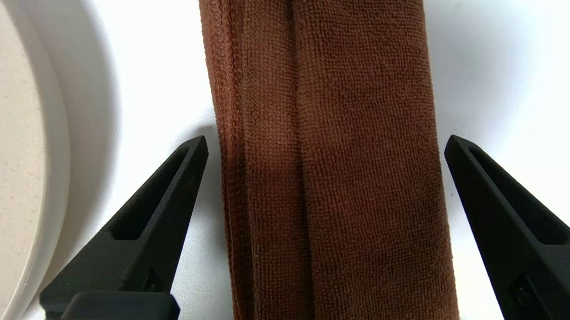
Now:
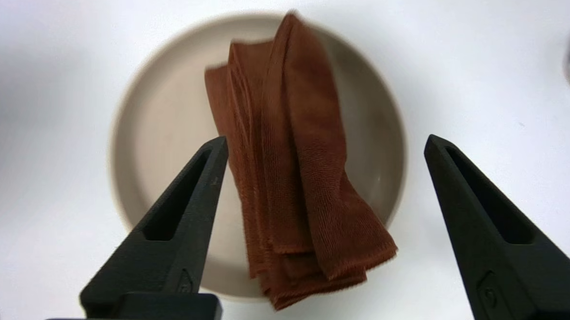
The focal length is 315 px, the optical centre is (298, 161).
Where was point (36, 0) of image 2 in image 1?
out of view
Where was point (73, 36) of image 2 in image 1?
out of view
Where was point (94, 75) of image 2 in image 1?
out of view
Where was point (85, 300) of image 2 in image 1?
on the gripper
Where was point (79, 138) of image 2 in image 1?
out of view
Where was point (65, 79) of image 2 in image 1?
out of view
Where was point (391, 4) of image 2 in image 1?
out of view
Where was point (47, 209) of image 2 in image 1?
out of view
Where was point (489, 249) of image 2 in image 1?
on the gripper
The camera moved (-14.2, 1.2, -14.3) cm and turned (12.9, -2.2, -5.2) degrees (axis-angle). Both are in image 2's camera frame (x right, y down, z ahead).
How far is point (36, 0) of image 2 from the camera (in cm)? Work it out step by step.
Same point in image 1: out of view, so can't triangulate
Estimated depth ≈ 28.0 cm
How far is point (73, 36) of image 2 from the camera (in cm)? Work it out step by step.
Same point in image 1: out of view, so can't triangulate
Estimated depth ≈ 27.6 cm
